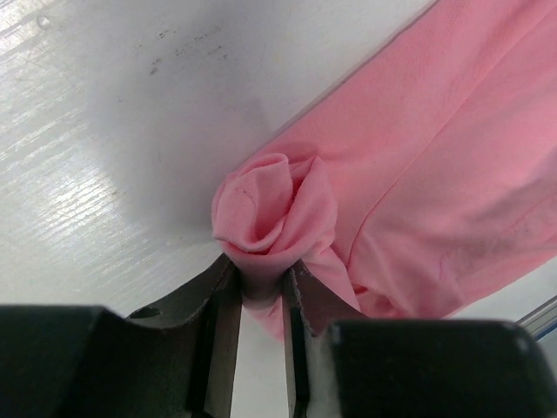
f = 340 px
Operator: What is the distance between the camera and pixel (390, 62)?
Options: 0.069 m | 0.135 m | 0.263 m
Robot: 0.135 m
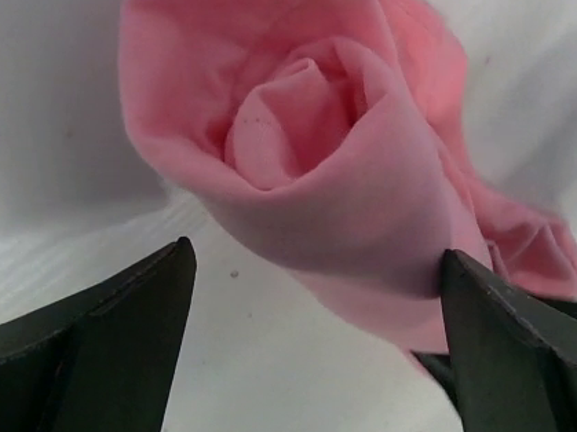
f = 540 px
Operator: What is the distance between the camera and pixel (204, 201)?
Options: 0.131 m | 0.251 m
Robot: 0.131 m
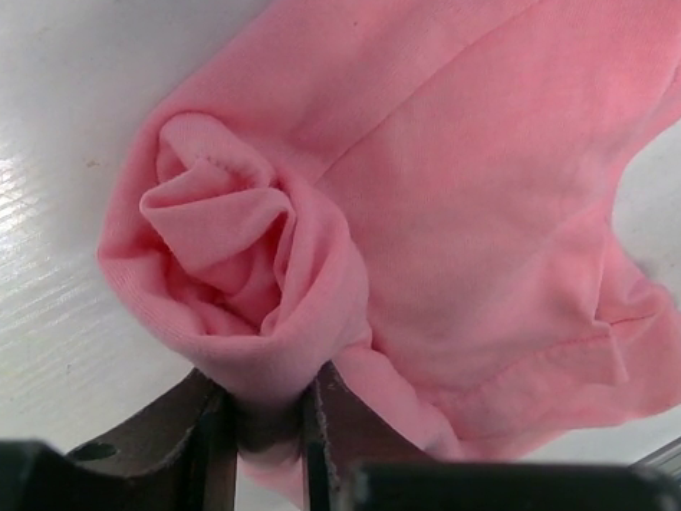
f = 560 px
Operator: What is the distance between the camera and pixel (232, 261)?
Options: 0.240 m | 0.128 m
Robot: 0.128 m
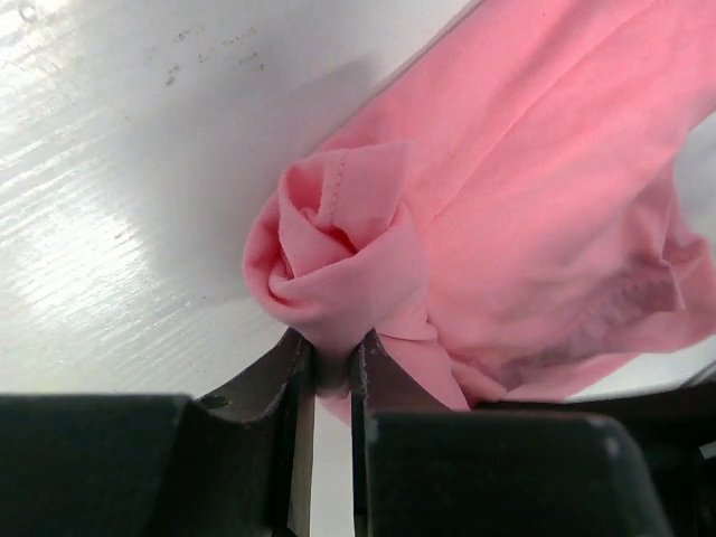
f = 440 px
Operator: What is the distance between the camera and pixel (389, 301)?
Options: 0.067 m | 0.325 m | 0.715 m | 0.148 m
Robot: 0.148 m
